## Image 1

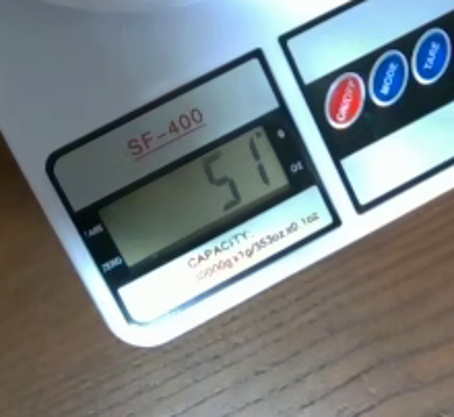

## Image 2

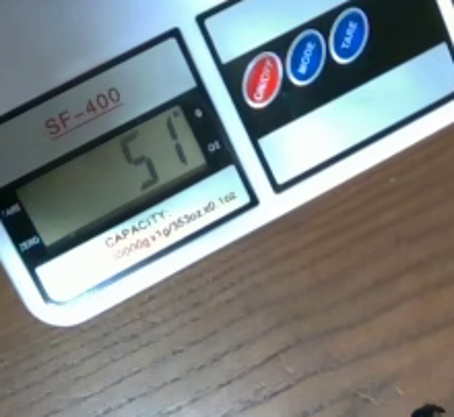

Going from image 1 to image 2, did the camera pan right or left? right
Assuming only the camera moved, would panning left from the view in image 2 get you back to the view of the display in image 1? yes
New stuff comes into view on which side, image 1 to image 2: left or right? right
